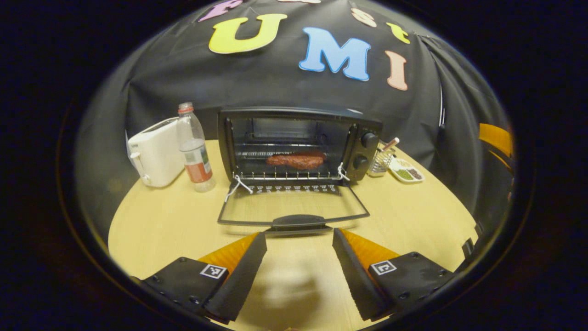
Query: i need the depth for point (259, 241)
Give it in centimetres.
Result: 12.1 centimetres
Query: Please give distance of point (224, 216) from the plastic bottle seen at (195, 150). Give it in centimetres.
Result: 17.1 centimetres
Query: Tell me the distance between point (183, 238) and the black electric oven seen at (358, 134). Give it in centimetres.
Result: 43.6 centimetres
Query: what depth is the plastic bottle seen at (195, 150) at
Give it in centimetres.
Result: 26.0 centimetres
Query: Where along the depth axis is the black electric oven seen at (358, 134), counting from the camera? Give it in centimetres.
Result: 28.6 centimetres
